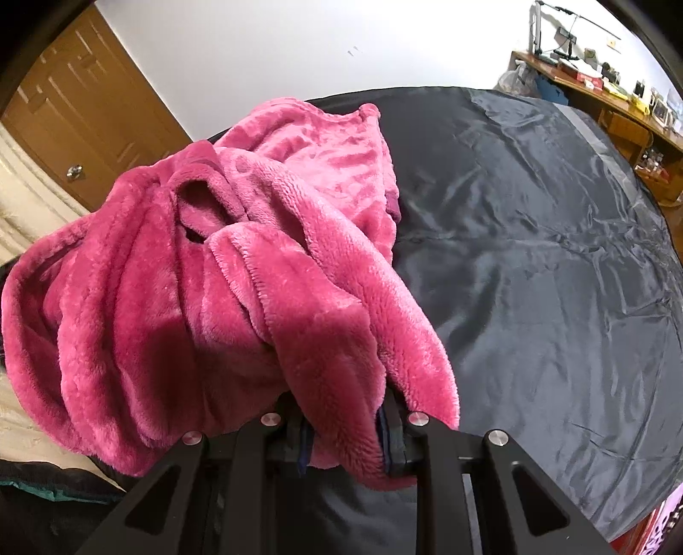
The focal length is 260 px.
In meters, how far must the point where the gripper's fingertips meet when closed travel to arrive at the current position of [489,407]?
0.129

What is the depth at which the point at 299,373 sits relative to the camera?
0.081 m

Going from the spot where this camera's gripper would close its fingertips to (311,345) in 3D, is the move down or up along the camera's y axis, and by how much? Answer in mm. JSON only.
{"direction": "up", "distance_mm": 21}

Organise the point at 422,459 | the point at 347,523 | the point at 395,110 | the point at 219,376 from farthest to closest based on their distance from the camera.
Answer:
the point at 395,110
the point at 347,523
the point at 219,376
the point at 422,459

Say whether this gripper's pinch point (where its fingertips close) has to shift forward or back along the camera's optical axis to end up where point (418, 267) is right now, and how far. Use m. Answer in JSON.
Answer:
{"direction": "forward", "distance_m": 0.103}

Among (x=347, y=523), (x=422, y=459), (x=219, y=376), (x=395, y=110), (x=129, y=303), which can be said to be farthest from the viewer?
(x=395, y=110)

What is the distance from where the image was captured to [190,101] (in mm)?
1134

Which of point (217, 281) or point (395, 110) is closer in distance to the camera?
point (217, 281)

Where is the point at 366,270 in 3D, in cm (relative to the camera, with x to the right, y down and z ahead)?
(0.8, -1.0, 9.8)

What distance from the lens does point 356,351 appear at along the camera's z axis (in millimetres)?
83

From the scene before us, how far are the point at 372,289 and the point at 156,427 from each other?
11.0 centimetres

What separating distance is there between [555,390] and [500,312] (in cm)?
8.8

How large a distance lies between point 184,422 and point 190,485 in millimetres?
59

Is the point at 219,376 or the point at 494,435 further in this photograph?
the point at 219,376

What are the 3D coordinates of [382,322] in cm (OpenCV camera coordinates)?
(1.3, 0.9, 9.2)

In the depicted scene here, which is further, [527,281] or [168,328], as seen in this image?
[527,281]

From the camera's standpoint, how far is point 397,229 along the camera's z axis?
25.3cm

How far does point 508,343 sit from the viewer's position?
0.185m

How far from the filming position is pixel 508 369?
0.582 feet

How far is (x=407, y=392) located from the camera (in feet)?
0.283

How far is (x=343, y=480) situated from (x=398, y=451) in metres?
0.147

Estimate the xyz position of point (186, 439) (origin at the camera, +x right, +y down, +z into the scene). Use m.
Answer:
(-0.049, 0.044, 0.062)

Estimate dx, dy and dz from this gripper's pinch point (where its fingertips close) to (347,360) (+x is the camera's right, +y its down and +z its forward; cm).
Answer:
(0.0, -1.7, -4.8)

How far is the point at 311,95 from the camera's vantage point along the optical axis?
1229 mm

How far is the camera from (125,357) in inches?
3.08

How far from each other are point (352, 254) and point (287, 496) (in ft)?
0.679

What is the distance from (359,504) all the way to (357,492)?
0.012 meters
